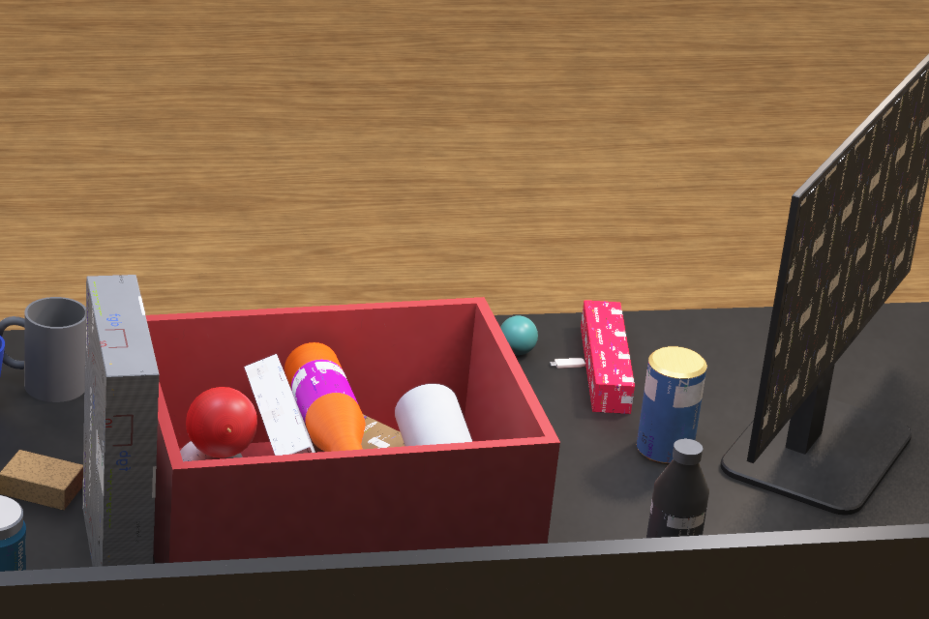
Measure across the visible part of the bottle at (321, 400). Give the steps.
Physical size ≈ 5.9 cm
Opposite edges: (299, 410), (350, 389)
Apparent size = √((350 - 299)² + (410 - 389)²) = 55 px
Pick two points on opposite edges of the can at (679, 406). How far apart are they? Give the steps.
Physical size ≈ 6.5 cm
Opposite edges: (642, 401), (700, 409)
Apparent size = √((700 - 642)² + (409 - 401)²) = 59 px
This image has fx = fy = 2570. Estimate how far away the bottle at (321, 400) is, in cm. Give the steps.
Distance = focal length · physical size / apparent size = 2570 · 5.9 / 55 = 275.7 cm
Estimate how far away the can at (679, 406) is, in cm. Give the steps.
Distance = focal length · physical size / apparent size = 2570 · 6.5 / 59 = 283.1 cm
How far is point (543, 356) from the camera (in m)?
3.112
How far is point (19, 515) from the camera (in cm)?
256.3
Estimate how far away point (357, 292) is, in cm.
443.0
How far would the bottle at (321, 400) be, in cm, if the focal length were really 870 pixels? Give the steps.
Distance = focal length · physical size / apparent size = 870 · 5.9 / 55 = 93.3 cm
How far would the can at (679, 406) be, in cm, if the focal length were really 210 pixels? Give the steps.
Distance = focal length · physical size / apparent size = 210 · 6.5 / 59 = 23.1 cm
